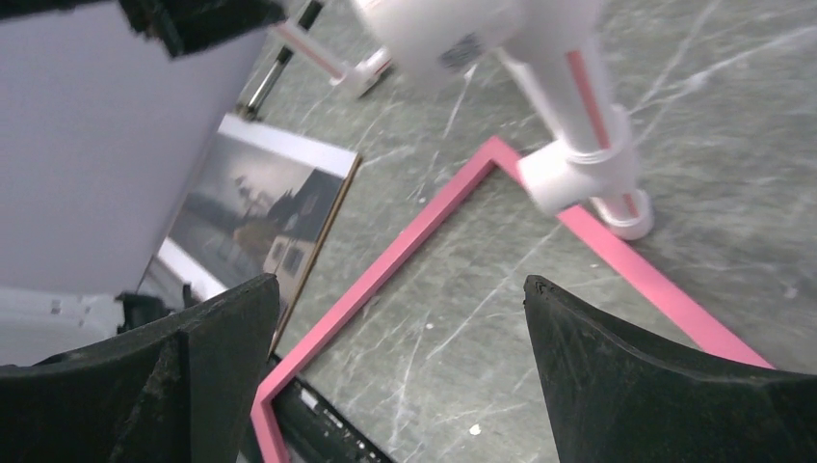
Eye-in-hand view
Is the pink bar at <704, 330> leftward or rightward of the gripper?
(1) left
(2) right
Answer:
(2)
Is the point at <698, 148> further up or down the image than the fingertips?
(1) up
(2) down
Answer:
(1)
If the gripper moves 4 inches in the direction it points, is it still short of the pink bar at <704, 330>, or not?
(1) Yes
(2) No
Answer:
(2)
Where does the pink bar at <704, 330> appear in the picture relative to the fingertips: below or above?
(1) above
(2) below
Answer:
(2)
